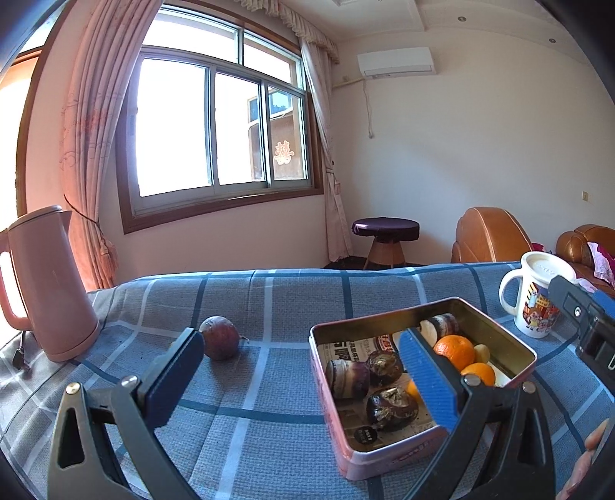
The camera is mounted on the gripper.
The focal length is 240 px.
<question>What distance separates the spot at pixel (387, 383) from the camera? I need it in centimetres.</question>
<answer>18.8</answer>
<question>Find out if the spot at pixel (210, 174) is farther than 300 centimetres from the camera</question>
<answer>No.</answer>
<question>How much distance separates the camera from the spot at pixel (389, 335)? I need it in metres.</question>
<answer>0.257</answer>
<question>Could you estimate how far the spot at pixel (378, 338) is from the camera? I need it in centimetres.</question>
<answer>25.5</answer>
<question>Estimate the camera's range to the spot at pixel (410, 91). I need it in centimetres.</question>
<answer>171.4</answer>
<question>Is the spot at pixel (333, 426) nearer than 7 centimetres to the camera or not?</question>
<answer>No.</answer>
